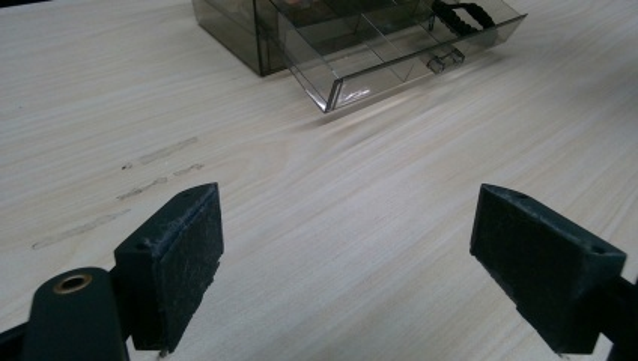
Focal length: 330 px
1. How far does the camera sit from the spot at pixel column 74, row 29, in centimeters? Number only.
31.7
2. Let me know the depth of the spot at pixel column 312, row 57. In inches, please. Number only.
8.7
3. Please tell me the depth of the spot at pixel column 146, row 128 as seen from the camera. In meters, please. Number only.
0.232
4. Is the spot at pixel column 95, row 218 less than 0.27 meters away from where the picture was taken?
yes
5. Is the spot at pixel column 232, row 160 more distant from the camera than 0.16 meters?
yes
